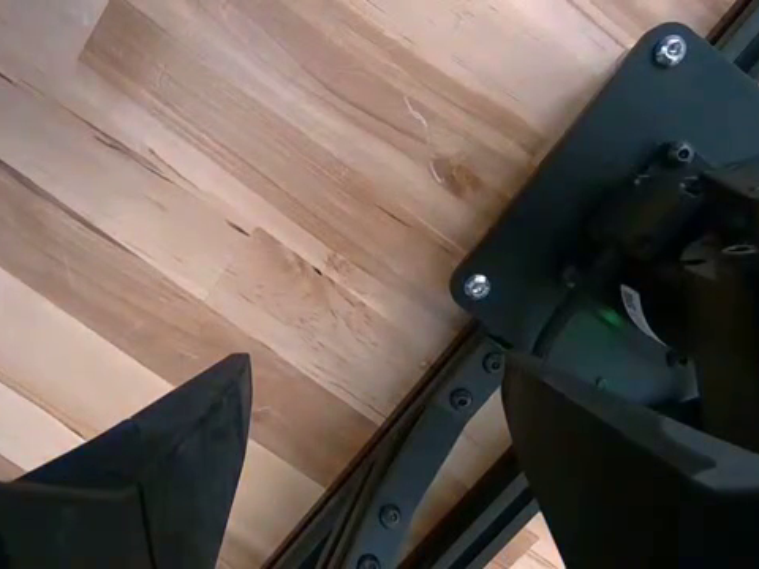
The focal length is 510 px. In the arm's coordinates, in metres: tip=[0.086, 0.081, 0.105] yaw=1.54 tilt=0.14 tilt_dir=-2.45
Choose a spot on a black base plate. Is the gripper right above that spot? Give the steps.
Black base plate: at (698, 103)
Going straight down, the gripper lands at: (383, 258)
Offset right in the picture ≈ 0.110 m
Offset up in the picture ≈ 0.063 m
Picture right, in the arm's axes = (cos(yaw), sin(yaw)) = (cos(1.54), sin(1.54)) = (0.031, 1.000)
Picture up, in the arm's axes = (-sin(yaw), cos(yaw)) = (-1.000, 0.031)
Move = offset right × picture right + offset up × picture up = 0.110 × (0.031, 1.000) + 0.063 × (-1.000, 0.031) = (-0.060, 0.112) m
New position = tip + move = (0.086, 0.081) + (-0.060, 0.112) = (0.026, 0.193) m
Distance to move = √((-0.060)² + 0.112²) = 0.127 m
Lined up (within 0.02 m)? 0.127 ≥ 0.02, so no
